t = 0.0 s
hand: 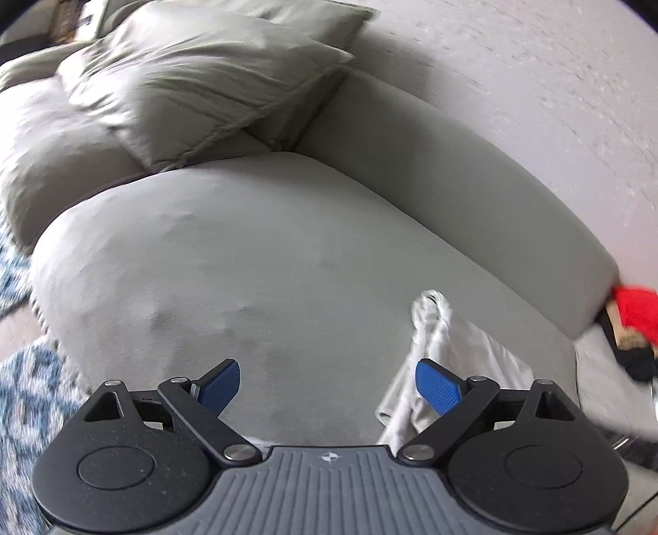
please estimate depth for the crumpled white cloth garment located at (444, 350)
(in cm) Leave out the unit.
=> 30.8
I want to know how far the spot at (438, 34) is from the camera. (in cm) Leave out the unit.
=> 56.8
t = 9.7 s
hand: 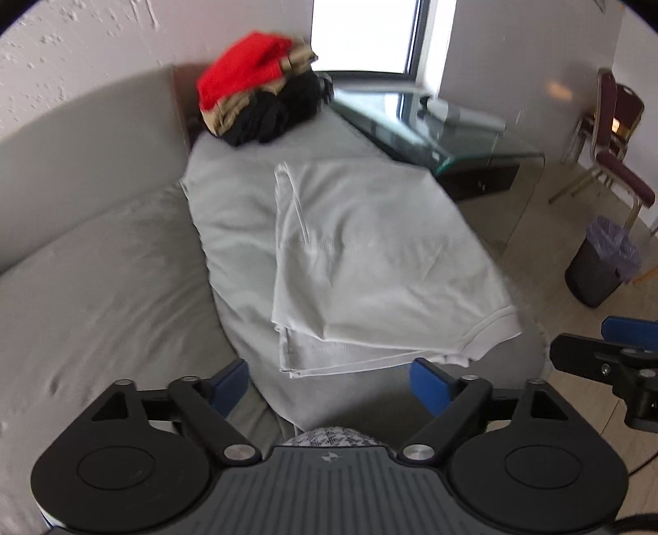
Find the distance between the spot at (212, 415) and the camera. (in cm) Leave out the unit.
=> 7.5
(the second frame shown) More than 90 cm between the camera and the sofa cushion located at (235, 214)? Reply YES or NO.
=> NO
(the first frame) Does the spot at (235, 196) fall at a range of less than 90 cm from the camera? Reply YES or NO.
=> YES
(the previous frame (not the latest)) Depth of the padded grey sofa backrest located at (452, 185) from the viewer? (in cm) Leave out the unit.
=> 61.6
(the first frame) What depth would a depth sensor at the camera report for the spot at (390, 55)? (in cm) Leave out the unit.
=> 65.1
